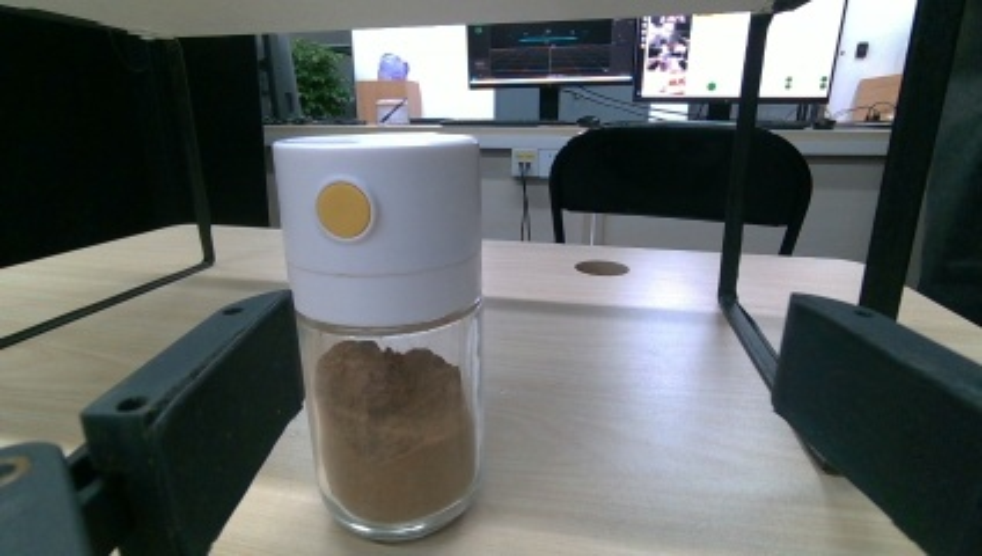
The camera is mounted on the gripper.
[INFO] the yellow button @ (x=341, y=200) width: 1.3 cm.
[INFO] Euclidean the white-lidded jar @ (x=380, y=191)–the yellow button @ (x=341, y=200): 1.0 cm.
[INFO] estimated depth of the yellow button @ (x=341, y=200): 12.5 cm.
